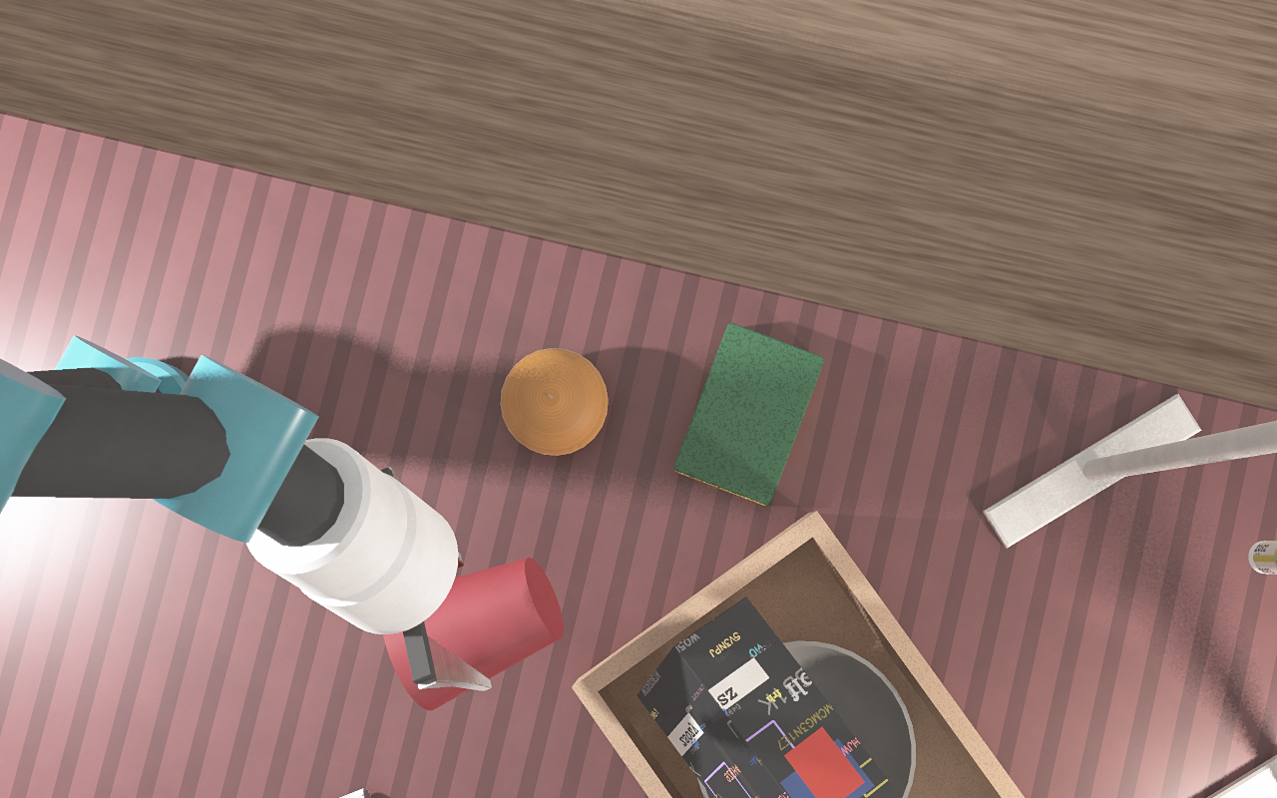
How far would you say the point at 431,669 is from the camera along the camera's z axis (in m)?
0.902

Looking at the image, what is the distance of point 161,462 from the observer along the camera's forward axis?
0.726 metres

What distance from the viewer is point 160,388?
3.875ft

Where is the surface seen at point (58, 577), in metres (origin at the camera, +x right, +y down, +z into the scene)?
(-0.414, 0.127, 1.206)

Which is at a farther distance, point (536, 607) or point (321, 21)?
point (321, 21)

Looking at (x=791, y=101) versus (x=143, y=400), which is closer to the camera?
(x=143, y=400)

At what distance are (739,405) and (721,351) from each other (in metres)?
0.040

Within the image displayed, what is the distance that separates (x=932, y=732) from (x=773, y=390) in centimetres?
26.3

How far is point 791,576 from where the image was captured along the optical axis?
119.2cm

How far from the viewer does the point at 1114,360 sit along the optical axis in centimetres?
192.1

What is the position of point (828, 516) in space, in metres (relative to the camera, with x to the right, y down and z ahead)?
(0.135, 0.083, 1.198)

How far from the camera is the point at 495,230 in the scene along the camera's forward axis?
1221mm

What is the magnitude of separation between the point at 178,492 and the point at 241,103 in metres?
1.309

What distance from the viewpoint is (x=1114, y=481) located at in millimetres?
1184

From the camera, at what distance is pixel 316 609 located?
1.200 m

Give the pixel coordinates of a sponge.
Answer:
(748,414)

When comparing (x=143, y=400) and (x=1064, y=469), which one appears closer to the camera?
(x=143, y=400)

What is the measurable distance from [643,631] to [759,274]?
830 millimetres
